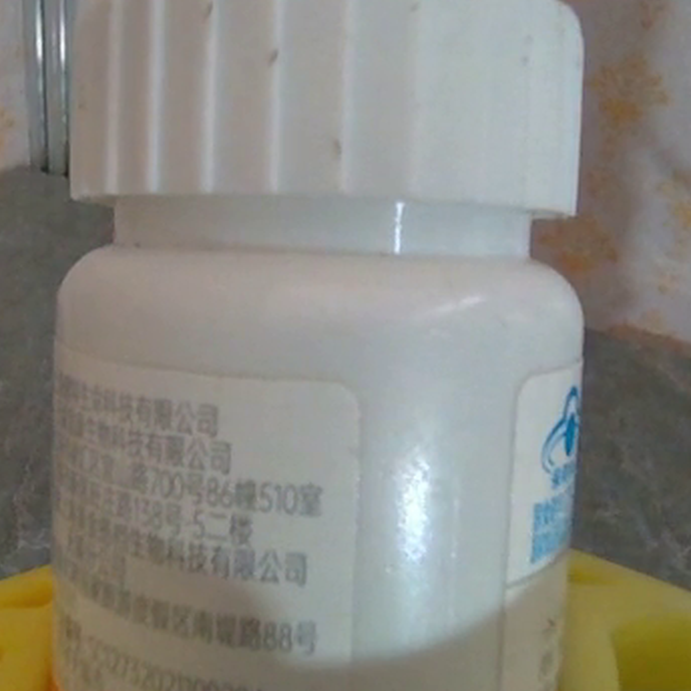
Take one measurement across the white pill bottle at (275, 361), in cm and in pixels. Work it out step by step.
True span ≈ 3.8 cm
Edges: (56, 358), (578, 367)
Apparent span = sqrt((578 - 56)^2 + (367 - 358)^2) = 522 px
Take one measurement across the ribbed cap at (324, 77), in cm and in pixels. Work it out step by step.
True span ≈ 3.8 cm
Edges: (73, 69), (578, 86)
Apparent span = sqrt((578 - 73)^2 + (86 - 69)^2) = 505 px
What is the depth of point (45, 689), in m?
0.063
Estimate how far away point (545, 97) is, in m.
0.055
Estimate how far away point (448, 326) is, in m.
0.050
